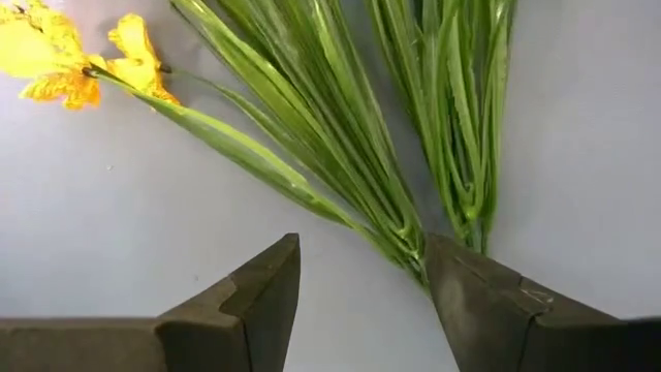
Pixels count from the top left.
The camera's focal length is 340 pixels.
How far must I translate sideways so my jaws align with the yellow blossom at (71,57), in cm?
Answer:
left 11.5 cm
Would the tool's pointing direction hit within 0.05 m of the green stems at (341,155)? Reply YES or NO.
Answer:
YES
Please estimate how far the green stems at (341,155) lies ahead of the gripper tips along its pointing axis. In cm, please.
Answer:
1.3 cm
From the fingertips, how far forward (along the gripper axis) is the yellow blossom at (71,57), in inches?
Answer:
1.8 in
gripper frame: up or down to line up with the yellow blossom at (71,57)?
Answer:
up
